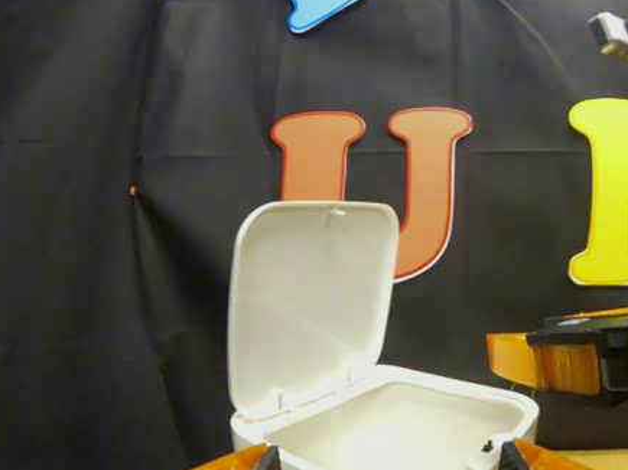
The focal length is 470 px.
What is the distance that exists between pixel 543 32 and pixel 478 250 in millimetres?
398

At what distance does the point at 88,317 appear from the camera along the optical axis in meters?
0.710

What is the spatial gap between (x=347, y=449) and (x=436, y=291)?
0.986ft

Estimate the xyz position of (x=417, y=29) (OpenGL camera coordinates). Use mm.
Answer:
(150, 376, -657)

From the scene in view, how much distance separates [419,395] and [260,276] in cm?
21.4

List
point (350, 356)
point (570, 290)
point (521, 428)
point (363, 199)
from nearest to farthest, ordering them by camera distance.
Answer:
point (521, 428)
point (350, 356)
point (570, 290)
point (363, 199)

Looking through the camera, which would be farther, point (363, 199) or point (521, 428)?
point (363, 199)

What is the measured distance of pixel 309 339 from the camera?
0.368 meters

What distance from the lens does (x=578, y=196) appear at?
54.4 cm

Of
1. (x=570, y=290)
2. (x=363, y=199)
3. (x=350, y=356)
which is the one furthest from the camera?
(x=363, y=199)

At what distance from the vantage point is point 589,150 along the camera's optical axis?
54.0cm

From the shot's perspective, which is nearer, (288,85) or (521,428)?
(521,428)

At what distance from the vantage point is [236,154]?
2.424ft

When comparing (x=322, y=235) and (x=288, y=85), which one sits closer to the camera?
(x=322, y=235)

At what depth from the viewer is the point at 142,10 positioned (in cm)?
75.9

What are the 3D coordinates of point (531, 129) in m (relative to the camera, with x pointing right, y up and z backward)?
(0.297, 0.175, -0.577)

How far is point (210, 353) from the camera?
29.84 inches

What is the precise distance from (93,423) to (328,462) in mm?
526

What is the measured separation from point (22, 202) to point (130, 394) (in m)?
0.416

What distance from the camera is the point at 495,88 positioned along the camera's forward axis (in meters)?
0.602

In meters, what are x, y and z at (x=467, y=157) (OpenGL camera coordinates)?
(0.211, 0.126, -0.613)

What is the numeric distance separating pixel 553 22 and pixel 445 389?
620 millimetres

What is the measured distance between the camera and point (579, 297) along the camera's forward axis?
0.538 m
